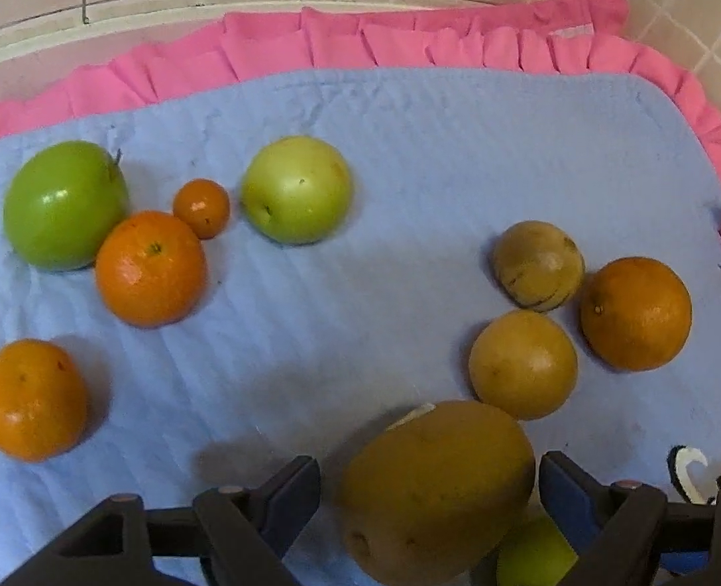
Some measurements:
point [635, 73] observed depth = 40.8 centimetres
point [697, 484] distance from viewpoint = 19.9 centimetres
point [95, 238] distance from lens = 16.5 centimetres
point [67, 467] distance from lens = 13.8 centimetres
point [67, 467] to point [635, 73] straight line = 53.8 centimetres
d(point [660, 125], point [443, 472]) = 42.9 centimetres
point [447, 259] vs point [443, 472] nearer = point [443, 472]
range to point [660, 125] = 39.1 centimetres
